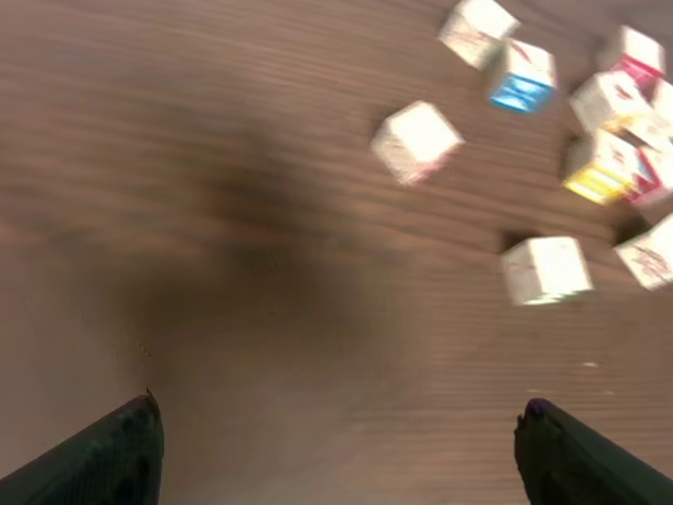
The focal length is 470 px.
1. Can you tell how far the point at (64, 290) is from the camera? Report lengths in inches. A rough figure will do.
8 in
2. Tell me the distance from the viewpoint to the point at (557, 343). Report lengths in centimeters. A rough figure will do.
27 cm
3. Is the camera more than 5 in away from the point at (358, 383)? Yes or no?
yes
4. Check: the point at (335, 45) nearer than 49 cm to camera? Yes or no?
yes
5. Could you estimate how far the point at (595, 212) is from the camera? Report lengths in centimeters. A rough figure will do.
31 cm
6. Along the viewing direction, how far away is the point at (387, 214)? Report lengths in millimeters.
270 mm
